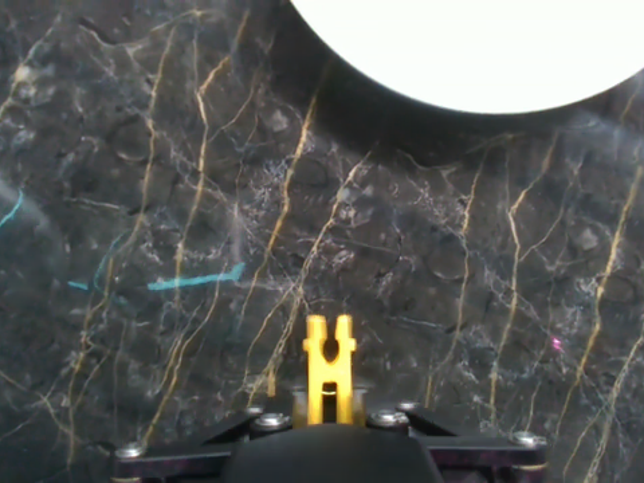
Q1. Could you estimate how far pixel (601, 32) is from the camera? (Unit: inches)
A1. About 10.4 inches.

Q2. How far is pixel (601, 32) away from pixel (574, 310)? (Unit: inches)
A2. Around 4.9 inches.

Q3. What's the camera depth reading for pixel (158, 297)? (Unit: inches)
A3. Its depth is about 10.6 inches.

